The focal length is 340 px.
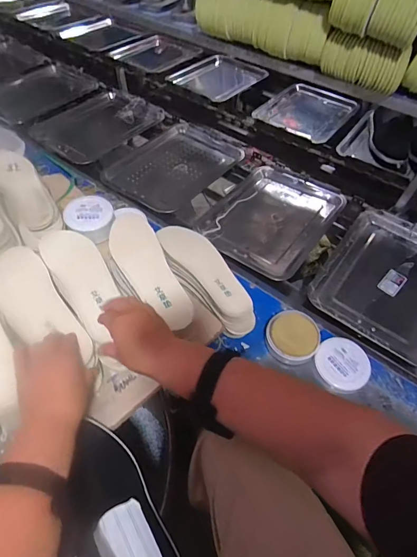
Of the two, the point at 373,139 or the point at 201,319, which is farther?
the point at 373,139

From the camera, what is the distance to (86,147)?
1.238 meters

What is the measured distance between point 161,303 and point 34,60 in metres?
1.352

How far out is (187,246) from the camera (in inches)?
27.33

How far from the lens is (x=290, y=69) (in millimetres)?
637

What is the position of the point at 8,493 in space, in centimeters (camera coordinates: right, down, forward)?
(-17.3, 18.6, 29.8)

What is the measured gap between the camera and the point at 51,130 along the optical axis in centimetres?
114.6

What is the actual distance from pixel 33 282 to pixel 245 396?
400 millimetres

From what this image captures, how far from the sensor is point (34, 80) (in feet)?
4.216

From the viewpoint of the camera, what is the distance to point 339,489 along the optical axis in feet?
1.049

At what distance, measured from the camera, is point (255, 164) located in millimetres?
1020

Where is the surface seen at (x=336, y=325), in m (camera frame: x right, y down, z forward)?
(0.259, 0.095, 0.696)

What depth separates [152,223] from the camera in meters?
0.871

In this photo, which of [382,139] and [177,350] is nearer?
[177,350]

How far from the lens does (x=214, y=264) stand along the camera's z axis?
671mm

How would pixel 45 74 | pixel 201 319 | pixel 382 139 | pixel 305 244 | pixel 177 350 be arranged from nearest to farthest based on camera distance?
pixel 177 350, pixel 201 319, pixel 305 244, pixel 382 139, pixel 45 74

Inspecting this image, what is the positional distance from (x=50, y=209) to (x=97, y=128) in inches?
26.03

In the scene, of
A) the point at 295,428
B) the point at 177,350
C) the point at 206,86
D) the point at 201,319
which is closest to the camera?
the point at 295,428

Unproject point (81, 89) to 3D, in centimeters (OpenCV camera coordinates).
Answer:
(-45.0, -66.9, 121.8)

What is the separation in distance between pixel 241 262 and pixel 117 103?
0.775 meters

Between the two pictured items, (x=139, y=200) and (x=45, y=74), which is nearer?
(x=139, y=200)

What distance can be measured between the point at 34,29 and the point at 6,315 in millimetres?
1674

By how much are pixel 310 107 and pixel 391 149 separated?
0.347 metres
